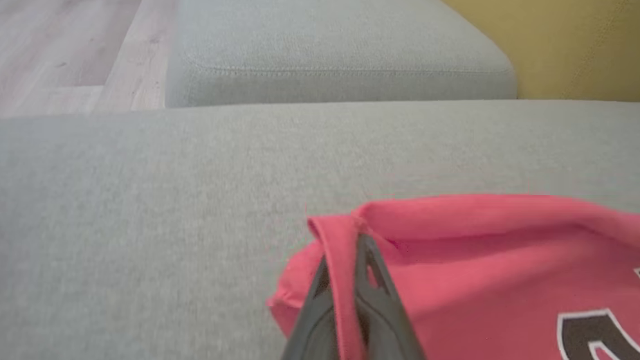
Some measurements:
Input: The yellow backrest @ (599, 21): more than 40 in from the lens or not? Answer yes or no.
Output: no
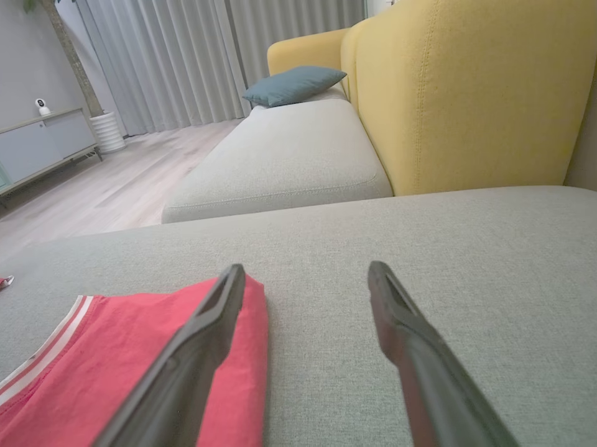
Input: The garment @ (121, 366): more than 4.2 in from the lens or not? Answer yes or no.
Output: yes
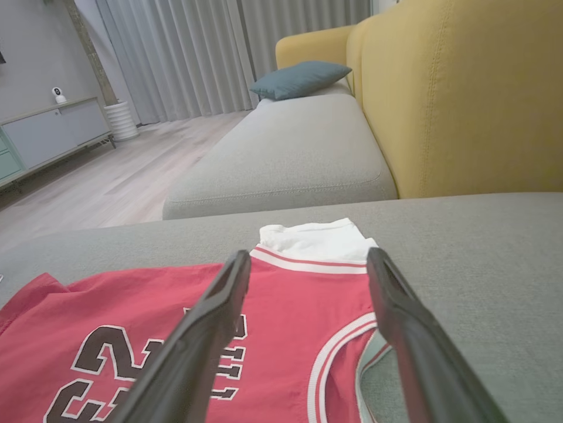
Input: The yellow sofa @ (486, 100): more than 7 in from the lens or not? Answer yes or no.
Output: yes
